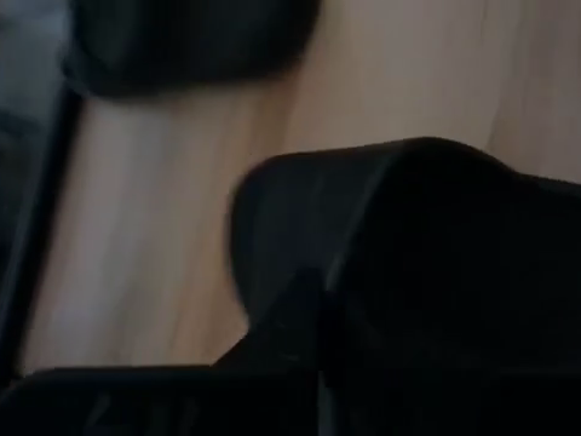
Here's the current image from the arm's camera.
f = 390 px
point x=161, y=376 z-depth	0.034 meters
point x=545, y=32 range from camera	0.161 meters
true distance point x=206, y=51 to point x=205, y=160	0.069 meters
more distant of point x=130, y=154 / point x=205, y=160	point x=130, y=154
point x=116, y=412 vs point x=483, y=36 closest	point x=116, y=412
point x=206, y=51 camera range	0.247 meters
